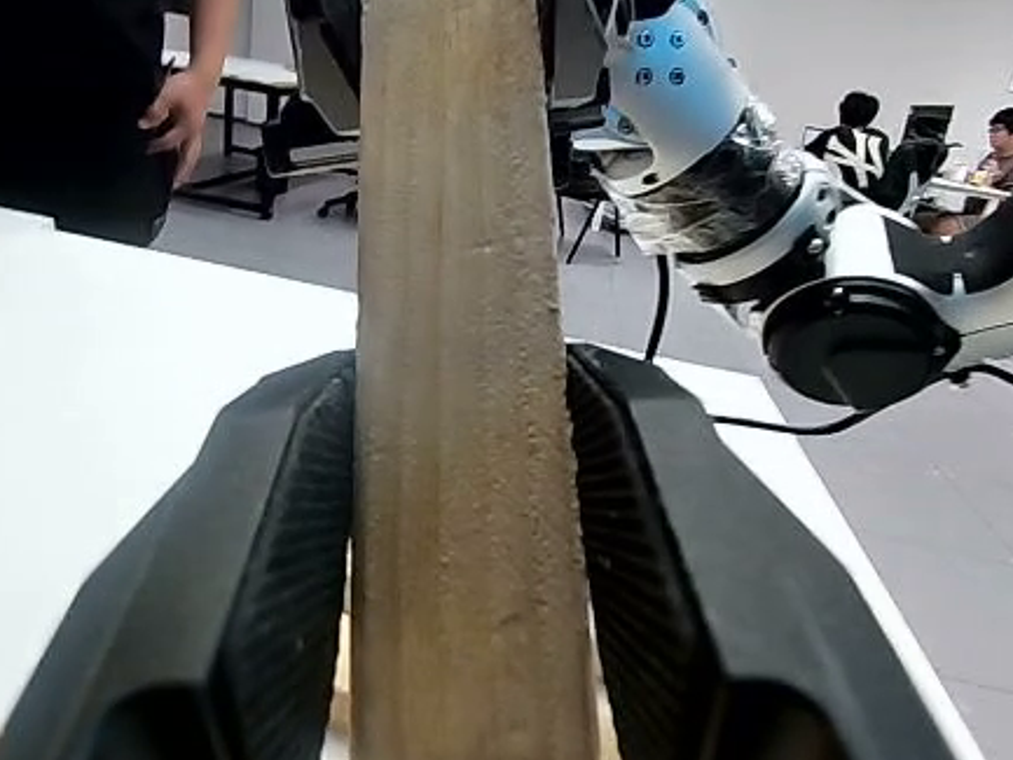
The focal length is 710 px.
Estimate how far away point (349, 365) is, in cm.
9.0
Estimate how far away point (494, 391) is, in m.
0.087
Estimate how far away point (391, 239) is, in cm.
9.4
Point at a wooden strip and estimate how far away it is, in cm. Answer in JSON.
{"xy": [471, 599], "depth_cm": 8.1}
